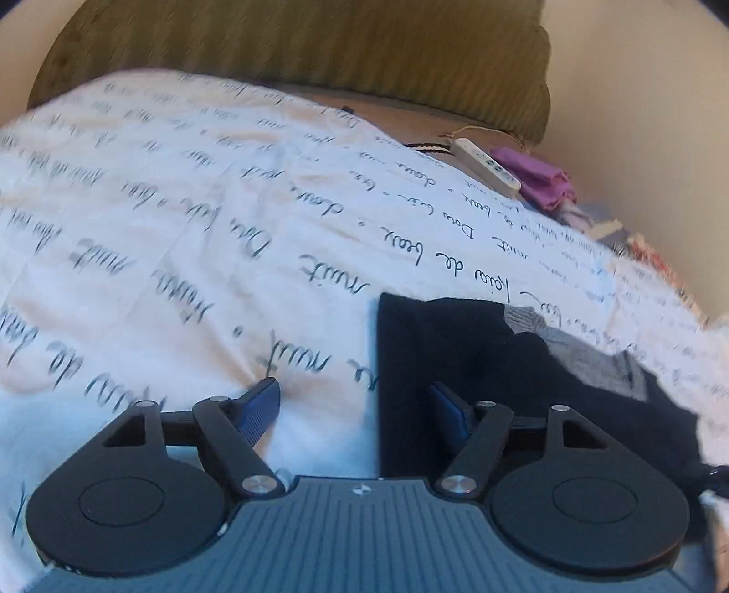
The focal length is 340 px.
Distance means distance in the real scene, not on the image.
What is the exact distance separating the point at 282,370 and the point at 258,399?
3.5 centimetres

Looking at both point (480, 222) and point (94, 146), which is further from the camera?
point (480, 222)

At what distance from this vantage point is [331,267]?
213 millimetres

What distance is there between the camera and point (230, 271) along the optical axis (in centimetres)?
18.1

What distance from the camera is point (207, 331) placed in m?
0.152

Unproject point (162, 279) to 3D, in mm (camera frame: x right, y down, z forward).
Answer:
(-106, -15, 161)

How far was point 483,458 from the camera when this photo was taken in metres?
0.071

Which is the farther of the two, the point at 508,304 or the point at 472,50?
the point at 472,50

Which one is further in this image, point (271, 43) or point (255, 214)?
point (271, 43)

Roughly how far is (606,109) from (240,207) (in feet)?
6.675

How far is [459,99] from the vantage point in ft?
3.293

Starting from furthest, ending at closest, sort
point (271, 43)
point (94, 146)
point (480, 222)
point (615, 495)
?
1. point (271, 43)
2. point (480, 222)
3. point (94, 146)
4. point (615, 495)

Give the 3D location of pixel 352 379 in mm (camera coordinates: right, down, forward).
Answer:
(-3, 35, 165)

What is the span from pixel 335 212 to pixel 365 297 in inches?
3.32

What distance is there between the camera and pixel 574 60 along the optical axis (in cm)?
123.0

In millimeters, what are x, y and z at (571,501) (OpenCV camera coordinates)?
(42, 38, 49)

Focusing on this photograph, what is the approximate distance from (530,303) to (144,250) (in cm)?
29.4

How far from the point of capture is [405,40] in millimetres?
707

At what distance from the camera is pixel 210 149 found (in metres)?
0.260

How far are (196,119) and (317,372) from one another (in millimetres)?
314

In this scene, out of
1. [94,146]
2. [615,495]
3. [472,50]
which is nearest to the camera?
[615,495]

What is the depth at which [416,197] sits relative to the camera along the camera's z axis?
315 millimetres

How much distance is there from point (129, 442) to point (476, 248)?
0.957ft
